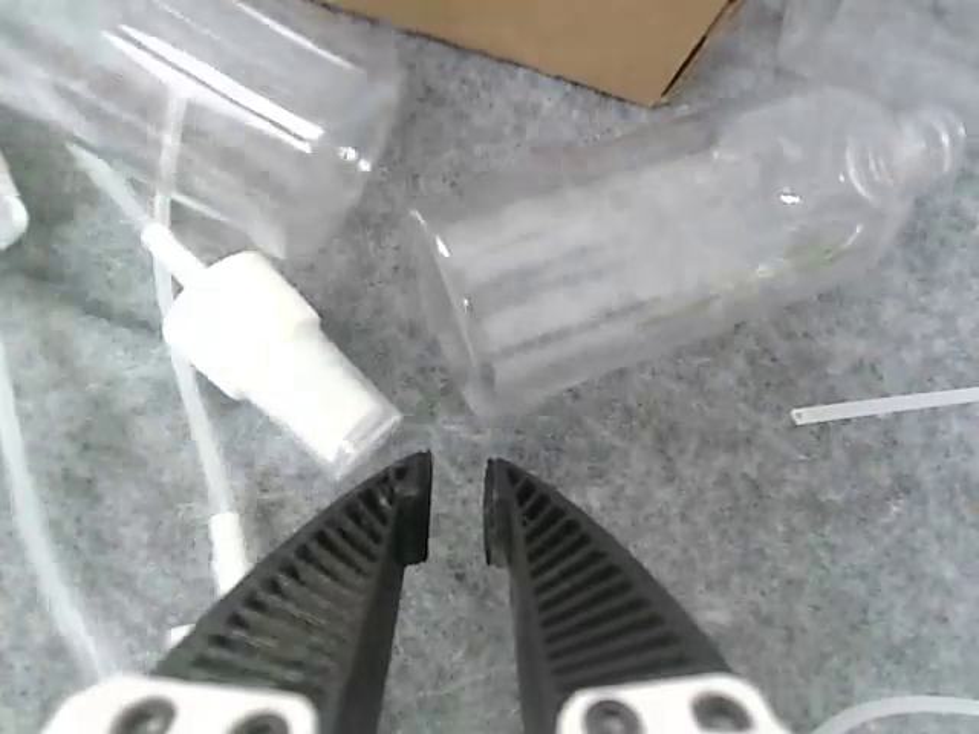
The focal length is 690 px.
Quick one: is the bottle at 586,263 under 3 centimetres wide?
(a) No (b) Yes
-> (a) No
